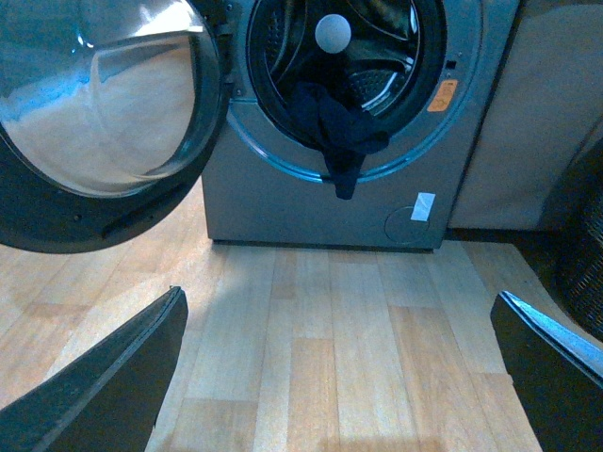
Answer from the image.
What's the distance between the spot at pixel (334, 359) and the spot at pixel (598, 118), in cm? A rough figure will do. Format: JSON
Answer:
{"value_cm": 80}
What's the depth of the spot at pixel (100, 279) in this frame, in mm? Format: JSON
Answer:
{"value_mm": 918}
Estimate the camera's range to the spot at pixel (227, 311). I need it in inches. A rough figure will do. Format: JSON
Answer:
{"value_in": 34}
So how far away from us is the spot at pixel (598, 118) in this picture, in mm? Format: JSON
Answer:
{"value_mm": 841}
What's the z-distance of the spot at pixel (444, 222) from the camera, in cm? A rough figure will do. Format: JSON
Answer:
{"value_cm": 98}
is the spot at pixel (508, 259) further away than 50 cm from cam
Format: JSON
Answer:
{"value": true}
